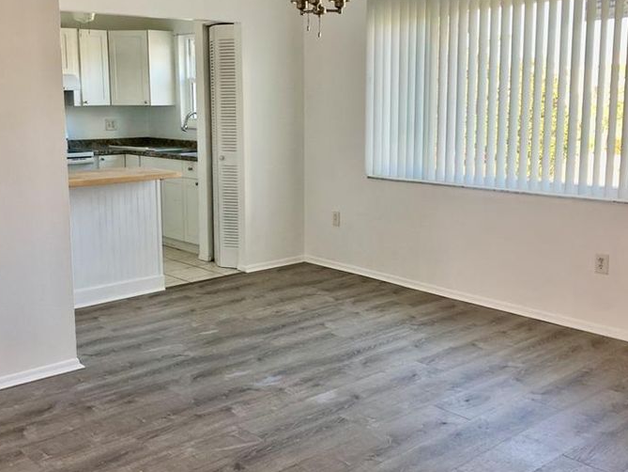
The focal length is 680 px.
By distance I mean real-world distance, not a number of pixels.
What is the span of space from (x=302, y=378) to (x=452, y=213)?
1.94m

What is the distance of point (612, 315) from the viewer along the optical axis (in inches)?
165

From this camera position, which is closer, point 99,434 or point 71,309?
point 99,434

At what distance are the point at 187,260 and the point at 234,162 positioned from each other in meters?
1.10

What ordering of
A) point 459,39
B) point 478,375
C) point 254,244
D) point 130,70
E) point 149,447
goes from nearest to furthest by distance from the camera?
1. point 149,447
2. point 478,375
3. point 459,39
4. point 254,244
5. point 130,70

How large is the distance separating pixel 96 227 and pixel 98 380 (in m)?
1.55

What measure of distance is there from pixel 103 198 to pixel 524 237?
289cm

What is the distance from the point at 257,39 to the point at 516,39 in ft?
6.89

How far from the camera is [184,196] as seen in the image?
6.31 meters

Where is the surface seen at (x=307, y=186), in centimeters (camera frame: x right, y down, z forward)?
(-6, -44, 601)

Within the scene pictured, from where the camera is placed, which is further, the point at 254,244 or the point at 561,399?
the point at 254,244

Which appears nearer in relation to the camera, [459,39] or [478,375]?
[478,375]

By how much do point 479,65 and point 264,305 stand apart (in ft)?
7.21

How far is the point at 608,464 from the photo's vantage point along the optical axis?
2.75 meters

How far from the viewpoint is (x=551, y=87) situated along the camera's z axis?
423 cm

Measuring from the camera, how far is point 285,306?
4.78 m

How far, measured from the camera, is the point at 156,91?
23.7ft

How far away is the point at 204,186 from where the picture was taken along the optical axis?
5.87 metres

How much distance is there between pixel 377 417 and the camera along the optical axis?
313cm

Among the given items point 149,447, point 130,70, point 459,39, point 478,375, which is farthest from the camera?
point 130,70

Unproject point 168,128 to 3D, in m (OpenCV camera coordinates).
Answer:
(-1.66, -1.22, 7.67)

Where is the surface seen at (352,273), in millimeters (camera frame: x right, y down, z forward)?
(317, 307, 5708)

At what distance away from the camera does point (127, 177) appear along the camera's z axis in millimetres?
4689
